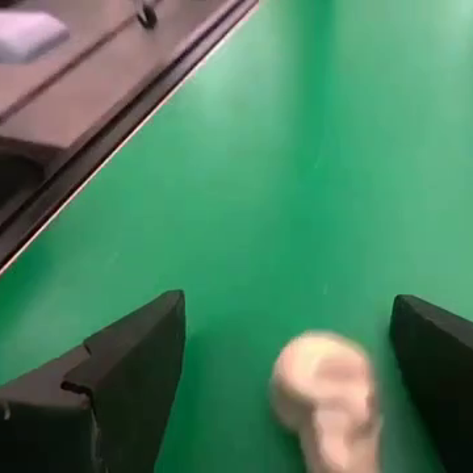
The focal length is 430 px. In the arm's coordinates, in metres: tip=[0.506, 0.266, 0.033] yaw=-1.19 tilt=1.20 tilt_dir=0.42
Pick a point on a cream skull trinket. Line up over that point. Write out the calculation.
Cream skull trinket: at (325, 393)
Spot straight below the gripper: (295, 320)
Gap right in the picture: about 0.004 m
Gap up in the picture: about -0.027 m
Picture right, in the arm's axes = (cos(yaw), sin(yaw)) = (cos(-1.19), sin(-1.19)) = (0.372, -0.928)
Picture up, in the arm's axes = (-sin(yaw), cos(yaw)) = (0.928, 0.372)
Move = gap right * picture right + gap up * picture up = 0.004 * (0.372, -0.928) + (-0.027) * (0.928, 0.372) = (-0.024, -0.014) m
Goal = tip + move = (0.506, 0.266) + (-0.024, -0.014) = (0.482, 0.252) m
Distance to move = sqrt((-0.024)^2 + (-0.014)^2) = 0.028 m
Lined up before moving (within 0.02 m)? 0.028 >= 0.02, so no
